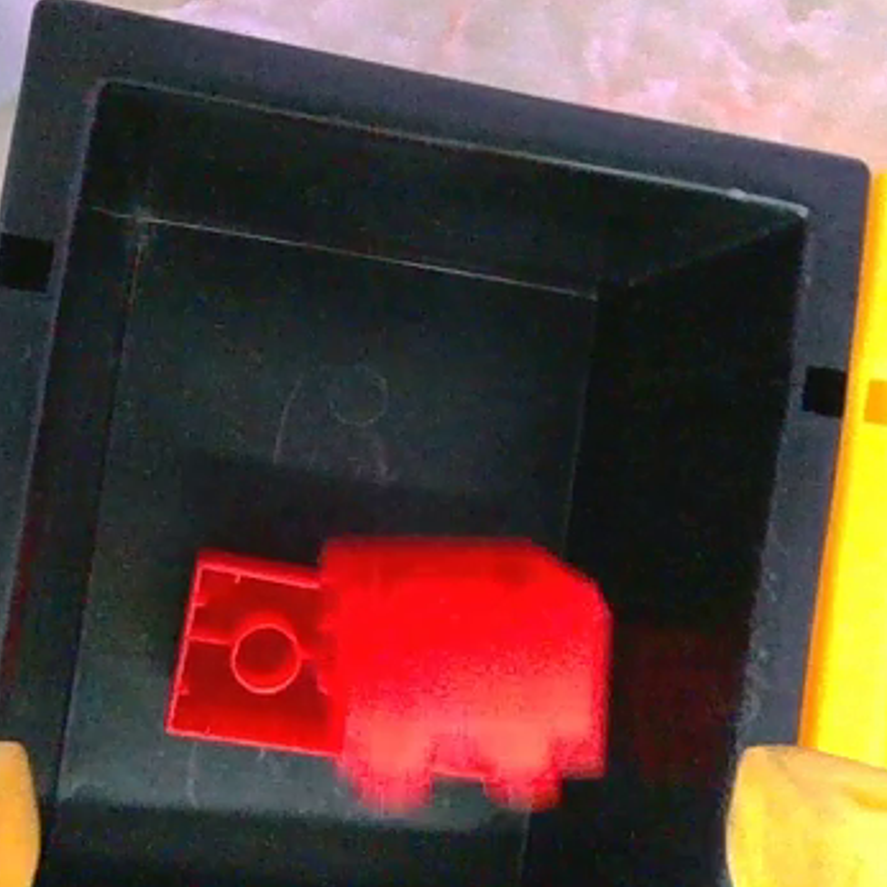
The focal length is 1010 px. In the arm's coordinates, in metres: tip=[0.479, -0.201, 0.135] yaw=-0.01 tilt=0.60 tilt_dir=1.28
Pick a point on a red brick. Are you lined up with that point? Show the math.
Red brick: pixel (246, 653)
Going straight down, the gripper lands at: (290, 610)
Offset right in the picture: about -0.008 m
Offset up in the picture: about -0.008 m
Picture right, in the arm's axes = (cos(yaw), sin(yaw)) = (cos(-0.01), sin(-0.01)) = (1.000, -0.010)
Picture up, in the arm's axes = (-sin(yaw), cos(yaw)) = (0.010, 1.000)
Move = offset right * picture right + offset up * picture up = -0.008 * (1.000, -0.010) + (-0.008) * (0.010, 1.000) = (-0.008, -0.008) m
New position = tip + move = (0.479, -0.201) + (-0.008, -0.008) = (0.471, -0.209) m
Length of the move = sqrt((-0.008)^2 + (-0.008)^2) = 0.011 m
Lined up (within 0.02 m)? 0.011 < 0.02, so yes
